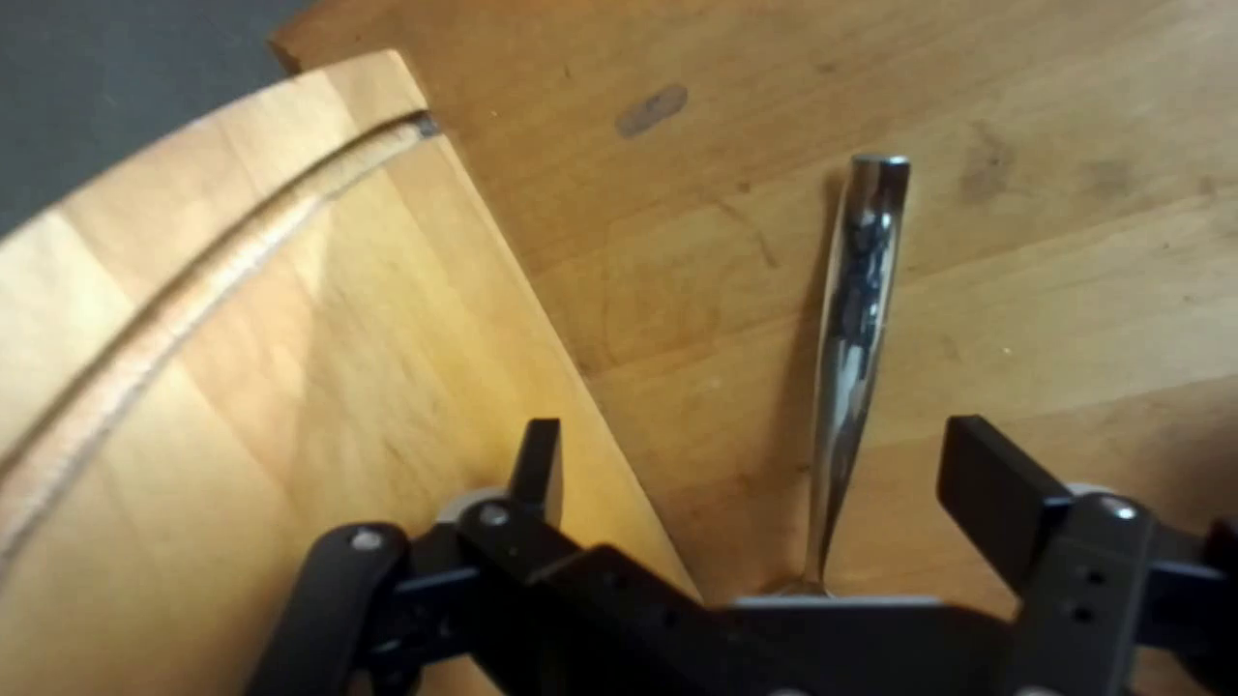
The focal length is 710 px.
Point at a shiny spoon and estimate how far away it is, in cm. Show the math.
Position in the image: (850, 358)
Edges: (819, 367), (876, 377)
Apparent size = √((876 - 819)² + (377 - 367)²) = 58 px
True size ≈ 1.5 cm
Distance = focal length × true size / apparent size = 710 × 1.5 / 58 = 18.4 cm
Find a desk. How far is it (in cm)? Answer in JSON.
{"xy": [676, 242], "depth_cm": 19.6}
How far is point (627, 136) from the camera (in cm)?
18.6
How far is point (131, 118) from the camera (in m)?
1.251
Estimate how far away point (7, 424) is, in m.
0.095
